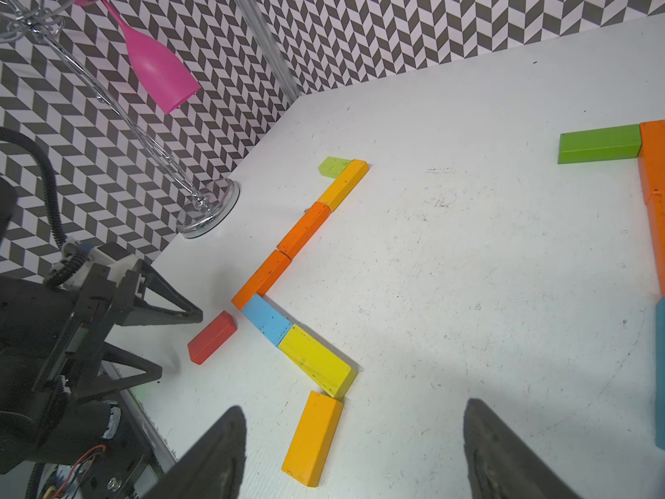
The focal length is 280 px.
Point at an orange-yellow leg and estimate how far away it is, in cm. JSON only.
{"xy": [314, 438], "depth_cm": 22.2}
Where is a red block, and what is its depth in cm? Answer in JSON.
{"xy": [212, 336], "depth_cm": 33.6}
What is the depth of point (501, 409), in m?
0.194
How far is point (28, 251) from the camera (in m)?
0.508
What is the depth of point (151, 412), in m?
0.318
